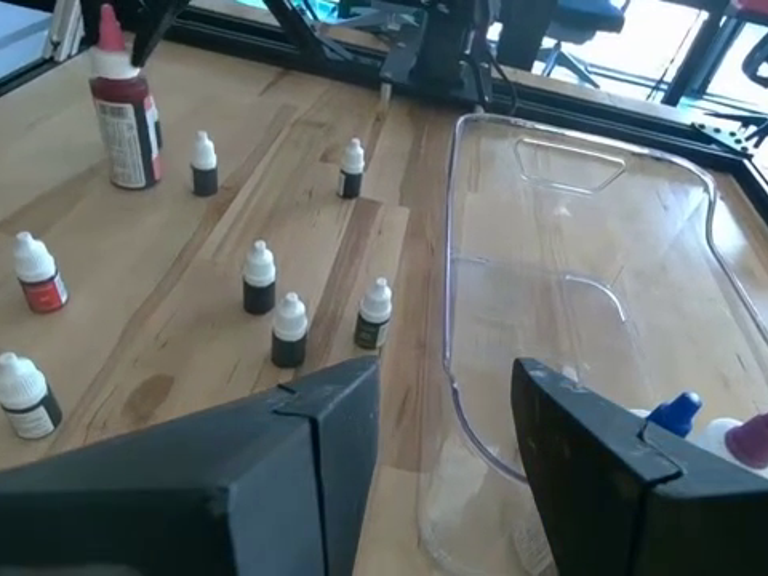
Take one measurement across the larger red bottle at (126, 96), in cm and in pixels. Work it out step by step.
Actual span ≈ 3.5 cm
Edge pixels: (95, 103), (150, 91)
Span in the image = √((150 − 95)² + (103 − 91)²) = 56 px
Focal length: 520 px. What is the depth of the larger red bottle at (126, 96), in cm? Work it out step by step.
Distance from the camera = focal length × actual span ÷ span in the image = 520 × 3.5 ÷ 56 = 32.5 cm
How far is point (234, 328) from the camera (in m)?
0.31
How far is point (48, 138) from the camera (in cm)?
40.6
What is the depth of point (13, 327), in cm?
27.6
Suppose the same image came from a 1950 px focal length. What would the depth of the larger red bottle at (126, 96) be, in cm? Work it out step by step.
Distance from the camera = focal length × actual span ÷ span in the image = 1950 × 3.5 ÷ 56 = 121.9 cm
